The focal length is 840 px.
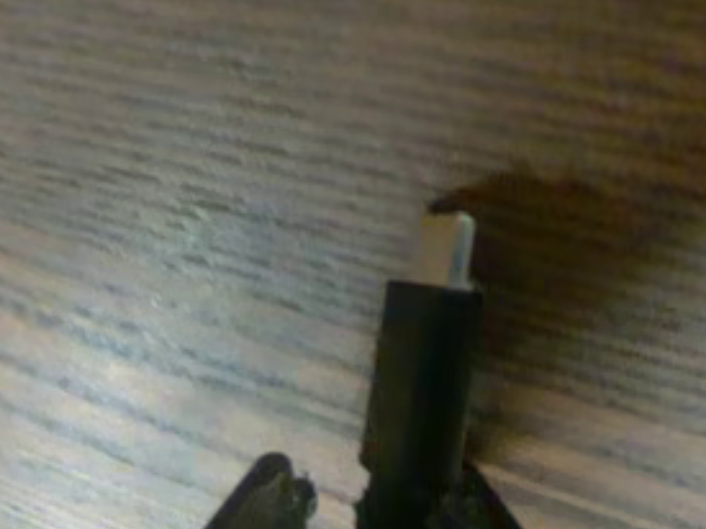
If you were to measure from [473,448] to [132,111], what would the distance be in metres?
0.06

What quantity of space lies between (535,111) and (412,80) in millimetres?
12

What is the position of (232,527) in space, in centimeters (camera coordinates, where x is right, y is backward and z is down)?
(-1.1, -7.6, 2.3)

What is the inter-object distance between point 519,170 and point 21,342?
0.08 metres

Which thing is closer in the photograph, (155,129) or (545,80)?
(545,80)

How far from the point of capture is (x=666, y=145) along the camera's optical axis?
7.1 cm

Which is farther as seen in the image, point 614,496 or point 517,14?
point 614,496

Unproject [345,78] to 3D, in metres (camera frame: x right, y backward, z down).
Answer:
(-0.001, -0.080, -0.018)

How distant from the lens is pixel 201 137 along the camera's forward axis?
9.2 centimetres

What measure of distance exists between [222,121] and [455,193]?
0.03 metres

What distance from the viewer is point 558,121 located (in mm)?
74

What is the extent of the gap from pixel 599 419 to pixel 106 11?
0.224 feet

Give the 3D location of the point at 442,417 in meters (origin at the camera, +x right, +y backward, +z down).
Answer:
(0.009, -0.087, 0.015)

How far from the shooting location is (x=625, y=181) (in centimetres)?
7.4

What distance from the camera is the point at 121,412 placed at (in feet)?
0.40

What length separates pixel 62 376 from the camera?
125mm

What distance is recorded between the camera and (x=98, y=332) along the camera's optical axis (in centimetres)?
11.6

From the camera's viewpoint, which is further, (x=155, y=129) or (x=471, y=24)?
(x=155, y=129)

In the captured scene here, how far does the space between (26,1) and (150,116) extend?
0.02 meters

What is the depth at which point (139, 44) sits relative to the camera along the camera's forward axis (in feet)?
0.29

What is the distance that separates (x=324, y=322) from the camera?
3.85 inches
